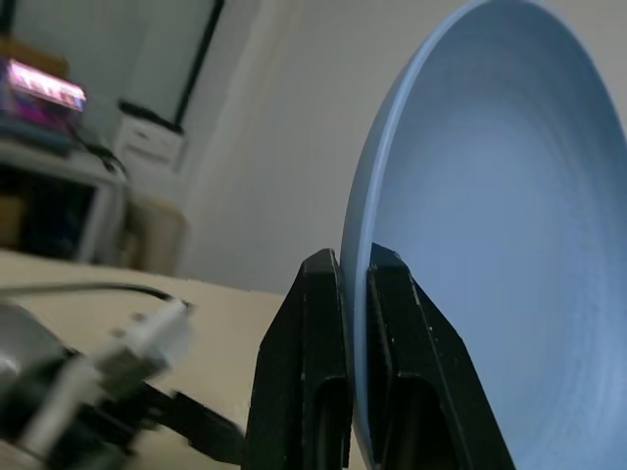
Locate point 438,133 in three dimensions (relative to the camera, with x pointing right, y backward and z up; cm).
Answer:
(4.2, -12.5, 3.3)

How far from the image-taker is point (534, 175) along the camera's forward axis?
0.544 ft

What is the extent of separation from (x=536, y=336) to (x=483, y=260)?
0.052 metres

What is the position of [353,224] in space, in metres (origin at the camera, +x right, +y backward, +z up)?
(0.009, -0.080, 0.002)

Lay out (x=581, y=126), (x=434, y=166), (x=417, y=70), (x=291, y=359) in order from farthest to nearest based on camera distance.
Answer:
1. (x=581, y=126)
2. (x=434, y=166)
3. (x=417, y=70)
4. (x=291, y=359)

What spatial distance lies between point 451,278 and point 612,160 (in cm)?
12.0

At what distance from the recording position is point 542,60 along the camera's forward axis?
5.81 inches

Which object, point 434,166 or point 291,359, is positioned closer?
point 291,359

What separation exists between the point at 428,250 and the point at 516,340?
71 mm

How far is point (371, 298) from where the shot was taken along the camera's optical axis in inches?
2.82

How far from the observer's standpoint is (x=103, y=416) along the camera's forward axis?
19.6 cm

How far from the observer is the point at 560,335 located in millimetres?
174

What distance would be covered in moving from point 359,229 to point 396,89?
0.109ft

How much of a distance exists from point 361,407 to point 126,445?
19.2 centimetres

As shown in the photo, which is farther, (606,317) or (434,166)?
(606,317)

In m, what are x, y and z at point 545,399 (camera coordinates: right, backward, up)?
(0.100, -0.162, -0.070)

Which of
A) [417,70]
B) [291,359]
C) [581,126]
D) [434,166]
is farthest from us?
[581,126]

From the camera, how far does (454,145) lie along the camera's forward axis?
13.2 cm

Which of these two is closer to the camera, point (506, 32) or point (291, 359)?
point (291, 359)

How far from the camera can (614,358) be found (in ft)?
0.577

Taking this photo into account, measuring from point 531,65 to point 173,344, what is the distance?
202 millimetres

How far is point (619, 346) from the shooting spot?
0.179m

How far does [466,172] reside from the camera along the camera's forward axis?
0.451 feet
